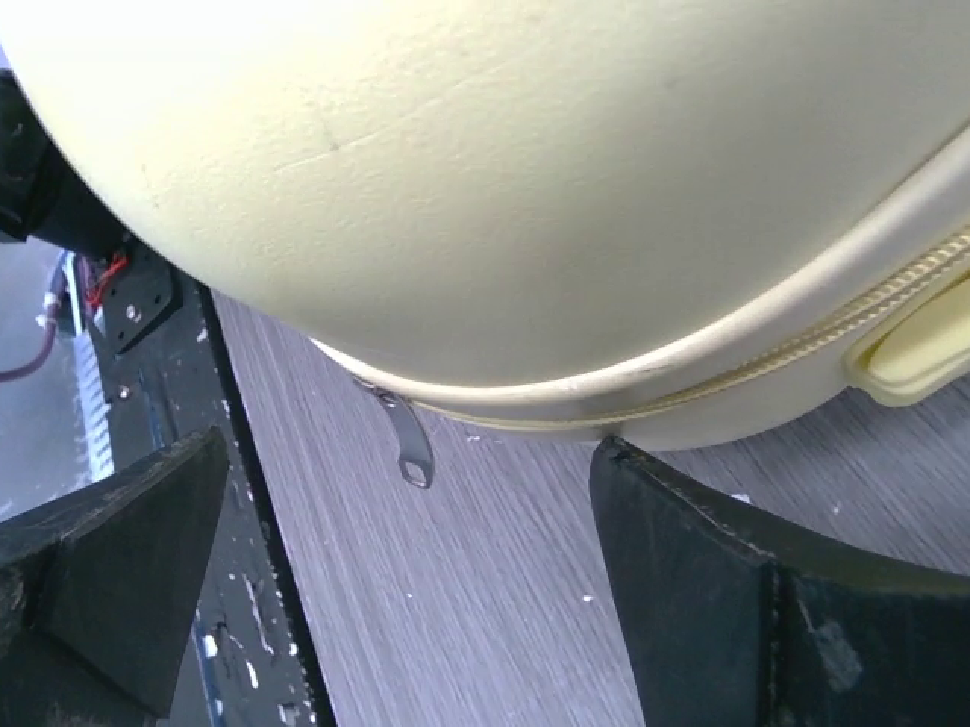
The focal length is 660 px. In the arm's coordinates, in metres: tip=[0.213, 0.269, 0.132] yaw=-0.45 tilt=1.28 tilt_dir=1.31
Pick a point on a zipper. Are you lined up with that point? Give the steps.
Zipper: at (967, 241)
Spot straight below the gripper: (581, 514)
Offset right in the image ≈ 0.104 m
Offset up in the image ≈ 0.016 m
Image right, in the arm's axes = (cos(yaw), sin(yaw)) = (cos(-0.45), sin(-0.45)) = (0.900, -0.435)
Image up, in the arm's axes = (-sin(yaw), cos(yaw)) = (0.435, 0.900)
Move = offset right × image right + offset up × image up = 0.104 × (0.900, -0.435) + 0.016 × (0.435, 0.900) = (0.101, -0.031) m
New position = tip + move = (0.213, 0.269) + (0.101, -0.031) = (0.314, 0.238) m
Length of the move = √(0.101² + (-0.031)²) = 0.106 m
Lined up (within 0.02 m)? 0.106 ≥ 0.02, so no
